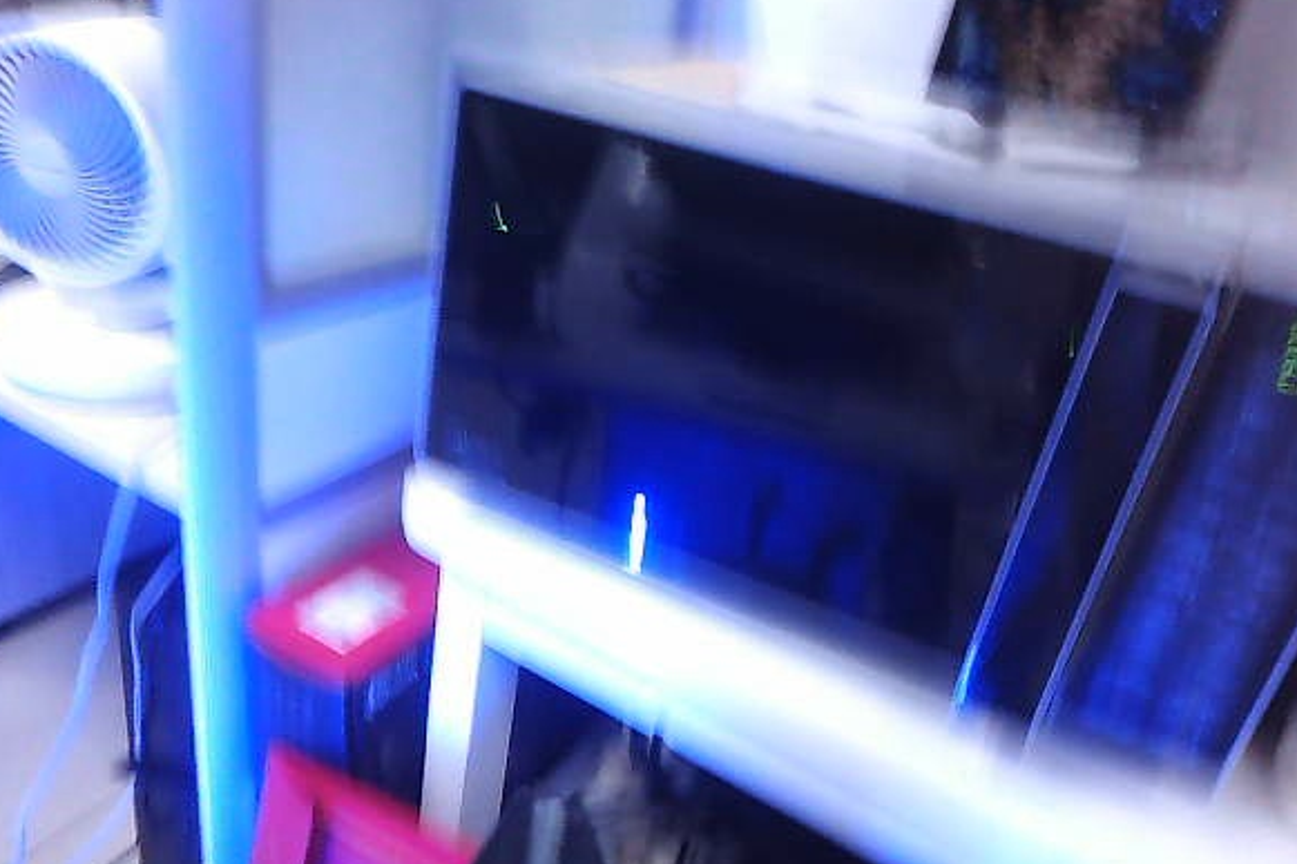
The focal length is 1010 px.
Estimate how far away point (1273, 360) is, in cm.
40.0
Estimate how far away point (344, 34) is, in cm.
68.3
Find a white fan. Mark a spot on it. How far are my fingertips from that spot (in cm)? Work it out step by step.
Where the fingertips would meet: pixel (545, 804), depth ≈ 9.6 cm
White fan: pixel (43, 121), depth ≈ 76.8 cm
Ahead = object depth − fingertip depth = 76.8 − 9.6 = 67.2 cm
Right of the fingertips ≈ -44.1 cm
Down from the fingertips ≈ -25.4 cm
Distance = √(ahead² + right² + down²) = √(67.2² + (-44.1)² + (-25.4)²) = 84.3 cm
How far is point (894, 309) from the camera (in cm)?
48.8
